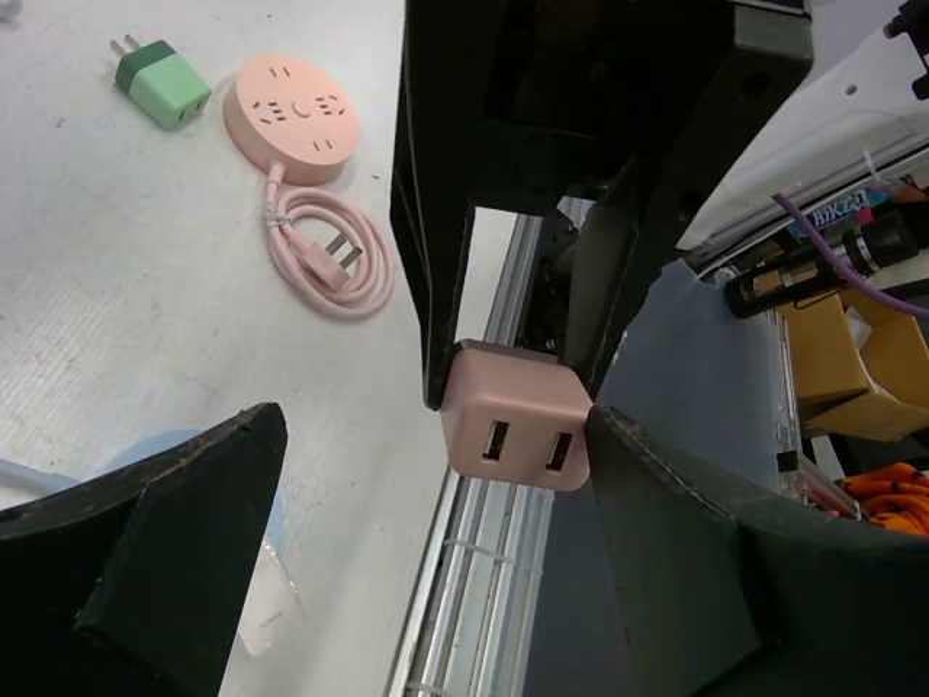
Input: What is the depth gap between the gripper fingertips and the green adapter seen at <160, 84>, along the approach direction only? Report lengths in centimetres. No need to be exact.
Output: 29 centimetres from the fingertips.
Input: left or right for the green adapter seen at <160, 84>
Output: For the green adapter seen at <160, 84>, it's left.
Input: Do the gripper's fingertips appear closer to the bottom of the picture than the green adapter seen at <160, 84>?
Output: Yes.
